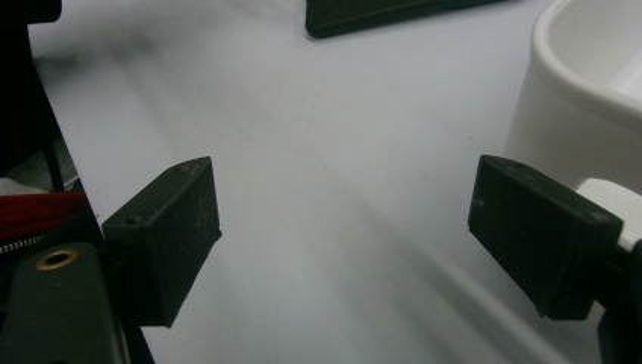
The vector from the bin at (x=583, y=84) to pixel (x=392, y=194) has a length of 105 mm.
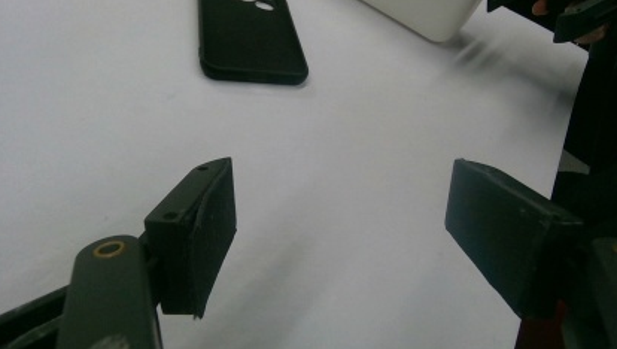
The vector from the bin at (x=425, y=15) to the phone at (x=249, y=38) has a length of 190 mm.
